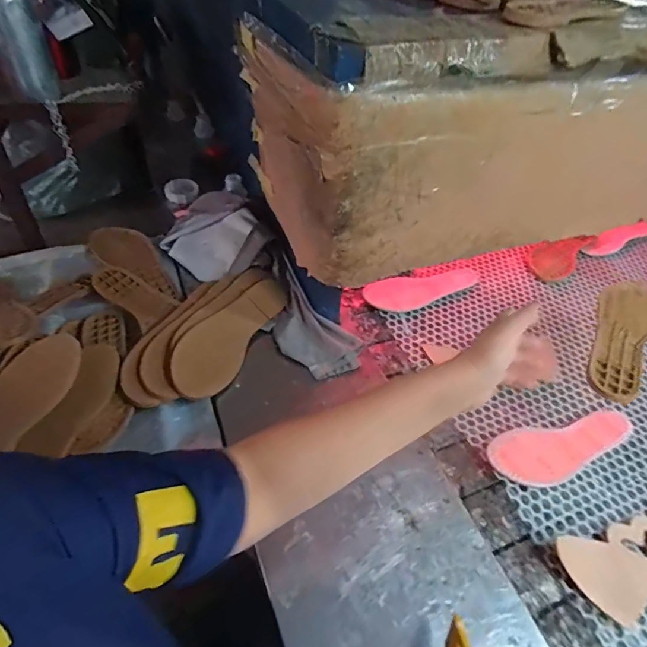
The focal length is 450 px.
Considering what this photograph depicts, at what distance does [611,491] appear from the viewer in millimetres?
573

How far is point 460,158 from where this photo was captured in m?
0.551

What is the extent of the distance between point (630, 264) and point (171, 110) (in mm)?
1165

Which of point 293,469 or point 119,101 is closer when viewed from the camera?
point 293,469

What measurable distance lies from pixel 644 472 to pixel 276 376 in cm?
51.3

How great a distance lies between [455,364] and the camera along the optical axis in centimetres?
41.1

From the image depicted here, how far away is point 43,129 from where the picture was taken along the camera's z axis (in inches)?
37.33

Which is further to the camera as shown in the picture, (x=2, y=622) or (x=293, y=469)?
(x=293, y=469)

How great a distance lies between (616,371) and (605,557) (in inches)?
8.28

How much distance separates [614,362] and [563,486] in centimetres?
16.8

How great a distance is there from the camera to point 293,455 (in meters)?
0.401

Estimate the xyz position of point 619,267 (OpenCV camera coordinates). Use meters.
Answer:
(0.603, -0.115, 0.897)

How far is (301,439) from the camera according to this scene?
40.3cm

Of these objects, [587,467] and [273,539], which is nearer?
[273,539]

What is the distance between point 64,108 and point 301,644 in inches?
34.60

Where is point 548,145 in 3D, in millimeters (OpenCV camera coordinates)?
(304, -242, 589)

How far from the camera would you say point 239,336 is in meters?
0.651

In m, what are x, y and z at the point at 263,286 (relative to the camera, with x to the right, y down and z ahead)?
(-0.095, -0.060, 0.708)

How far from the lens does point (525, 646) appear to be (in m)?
0.439

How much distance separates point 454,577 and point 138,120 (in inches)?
39.20

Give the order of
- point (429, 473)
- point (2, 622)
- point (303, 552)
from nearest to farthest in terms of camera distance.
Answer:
point (2, 622), point (303, 552), point (429, 473)

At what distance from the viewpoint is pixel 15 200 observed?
37.93 inches

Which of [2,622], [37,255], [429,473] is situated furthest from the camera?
[37,255]
